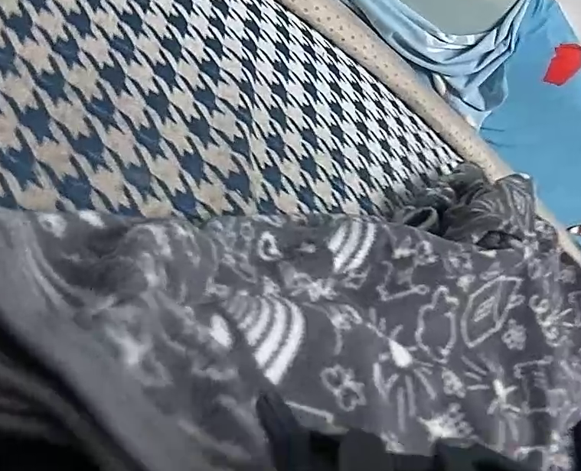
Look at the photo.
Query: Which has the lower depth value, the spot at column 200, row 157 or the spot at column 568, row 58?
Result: The spot at column 200, row 157
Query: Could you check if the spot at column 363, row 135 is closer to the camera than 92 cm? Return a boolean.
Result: True
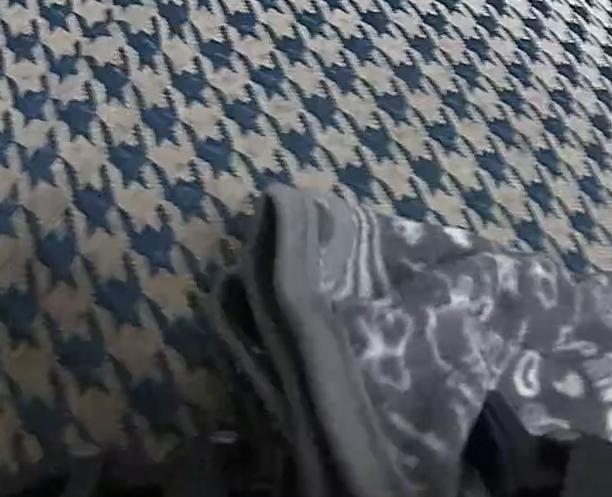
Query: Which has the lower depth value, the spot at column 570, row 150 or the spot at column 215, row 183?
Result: The spot at column 215, row 183
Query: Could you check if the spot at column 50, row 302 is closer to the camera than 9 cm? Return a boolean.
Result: False
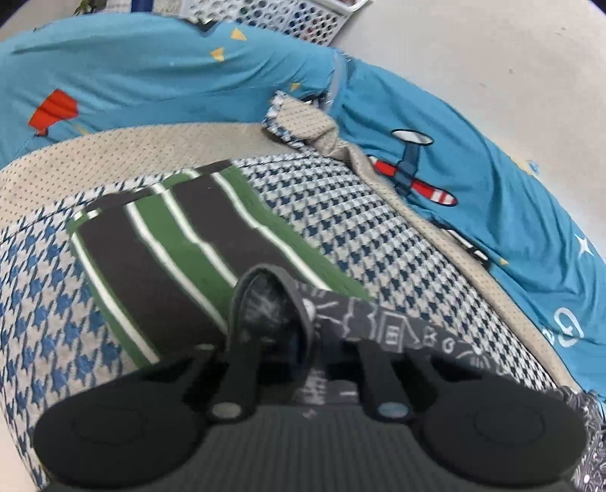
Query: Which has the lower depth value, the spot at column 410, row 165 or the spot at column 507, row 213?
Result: The spot at column 507, row 213
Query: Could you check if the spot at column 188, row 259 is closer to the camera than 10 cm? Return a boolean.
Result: False
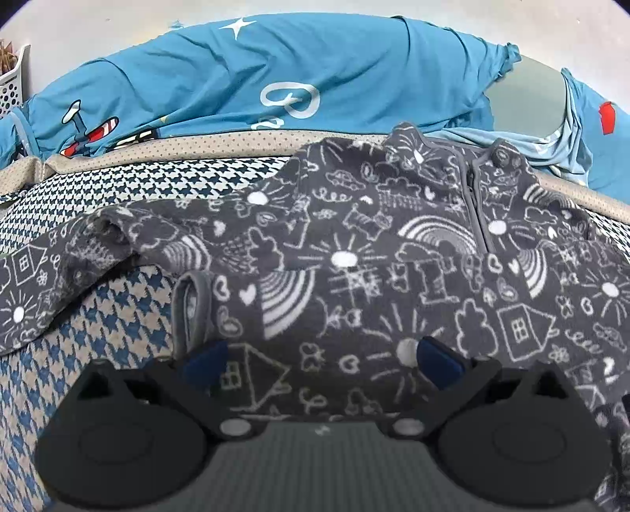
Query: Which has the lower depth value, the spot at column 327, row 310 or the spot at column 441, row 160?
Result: The spot at column 327, row 310
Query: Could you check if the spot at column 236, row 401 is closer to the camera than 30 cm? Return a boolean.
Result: True
